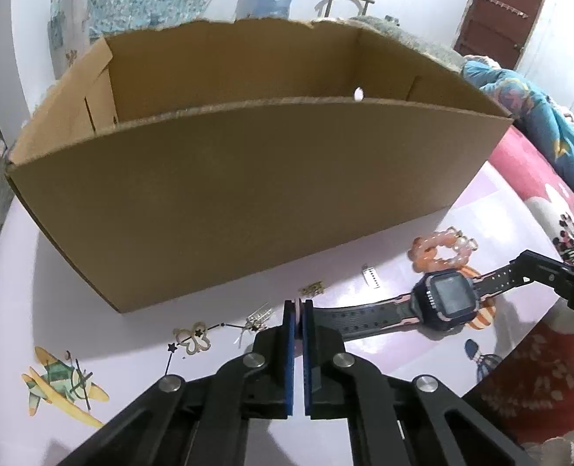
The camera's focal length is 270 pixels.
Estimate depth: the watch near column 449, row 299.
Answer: From the lens, the watch near column 449, row 299 is about 15.0 centimeters away.
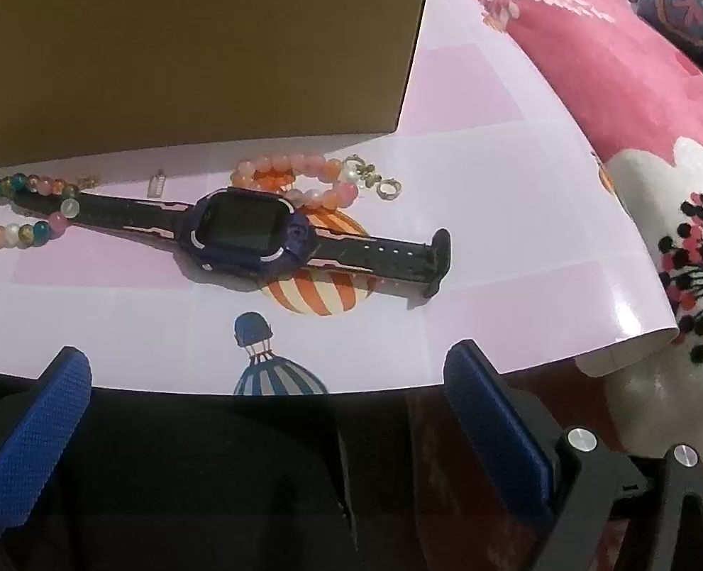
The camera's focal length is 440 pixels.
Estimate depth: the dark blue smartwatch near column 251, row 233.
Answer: From the lens, the dark blue smartwatch near column 251, row 233 is about 17.9 centimeters away.
